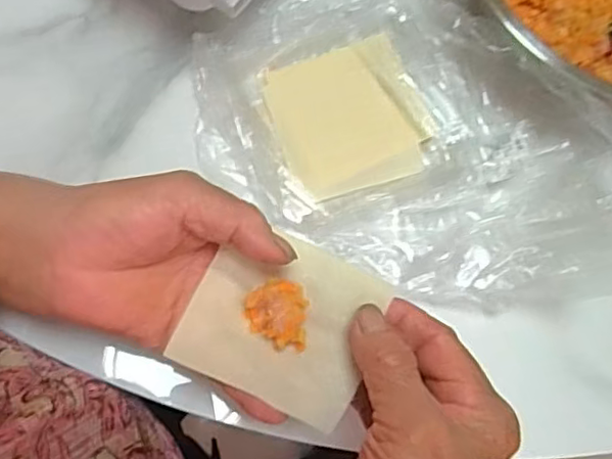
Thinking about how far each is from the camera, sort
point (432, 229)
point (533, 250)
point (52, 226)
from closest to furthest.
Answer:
point (52, 226) < point (533, 250) < point (432, 229)

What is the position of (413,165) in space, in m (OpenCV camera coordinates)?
(0.067, -0.041, 0.400)

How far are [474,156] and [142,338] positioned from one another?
234 mm

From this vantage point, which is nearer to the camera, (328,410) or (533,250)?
(328,410)

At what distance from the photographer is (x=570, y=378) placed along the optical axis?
0.396m

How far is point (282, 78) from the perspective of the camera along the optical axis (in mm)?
405

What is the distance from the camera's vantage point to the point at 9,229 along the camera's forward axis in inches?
10.13

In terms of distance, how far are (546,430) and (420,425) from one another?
0.601ft

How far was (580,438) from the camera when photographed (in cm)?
38.3

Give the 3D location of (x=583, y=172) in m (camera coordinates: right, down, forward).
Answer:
(0.172, -0.036, 0.409)

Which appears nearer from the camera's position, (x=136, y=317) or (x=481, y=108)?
(x=136, y=317)

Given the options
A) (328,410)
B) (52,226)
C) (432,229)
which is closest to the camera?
(52,226)

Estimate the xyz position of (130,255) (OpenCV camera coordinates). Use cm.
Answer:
(-7.6, 1.1, 26.1)

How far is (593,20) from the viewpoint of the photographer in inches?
16.93

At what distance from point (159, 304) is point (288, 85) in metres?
0.187

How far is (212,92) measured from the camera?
388mm

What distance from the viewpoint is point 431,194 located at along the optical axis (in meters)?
0.390

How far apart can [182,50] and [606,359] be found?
0.325m

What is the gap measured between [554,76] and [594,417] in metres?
0.201

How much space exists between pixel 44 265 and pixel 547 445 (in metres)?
0.301

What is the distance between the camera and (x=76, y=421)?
0.281m

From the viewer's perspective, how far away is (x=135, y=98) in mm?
383

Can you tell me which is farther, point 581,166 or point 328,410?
point 581,166
